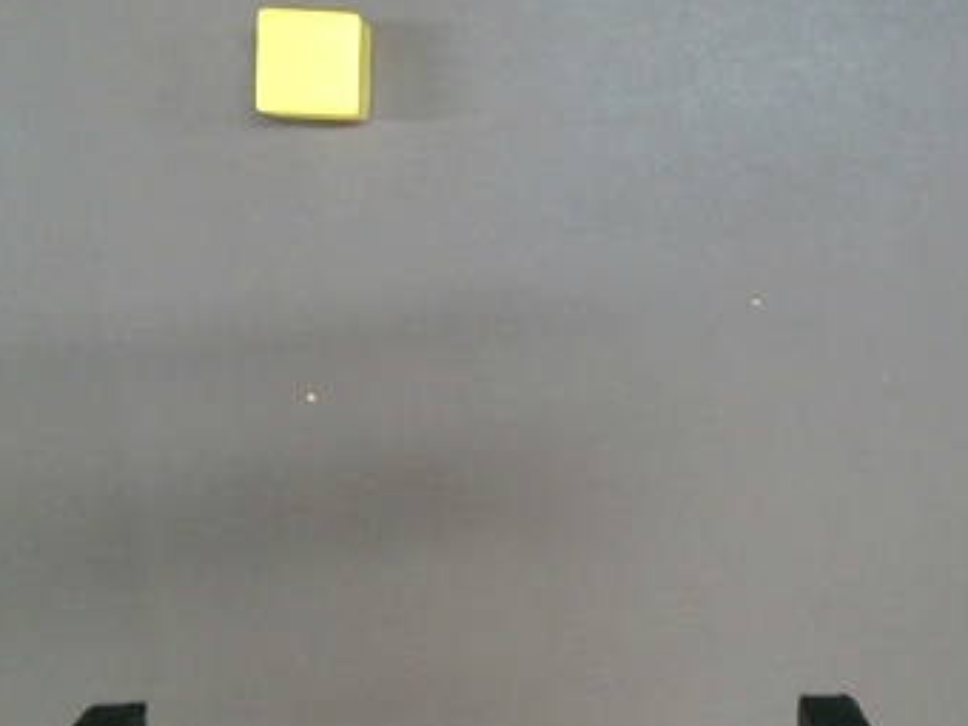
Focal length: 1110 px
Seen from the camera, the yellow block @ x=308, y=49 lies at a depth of 52.8 cm.
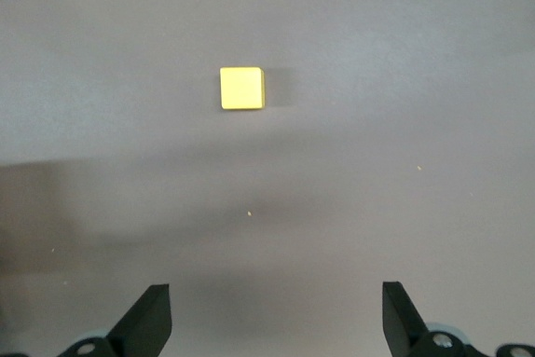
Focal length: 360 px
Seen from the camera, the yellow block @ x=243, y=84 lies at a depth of 43.9 cm.
